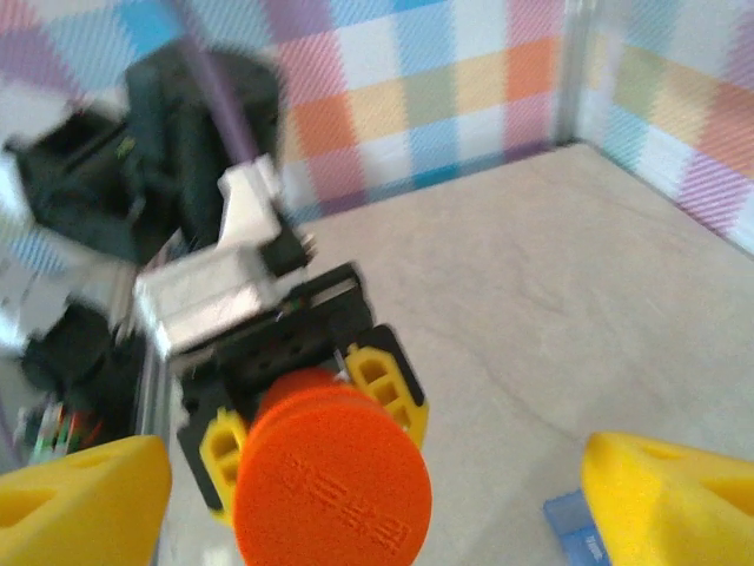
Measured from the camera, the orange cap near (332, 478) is 12 cm away.
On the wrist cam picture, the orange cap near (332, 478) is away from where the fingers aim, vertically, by 2 cm down.
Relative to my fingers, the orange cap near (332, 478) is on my left.
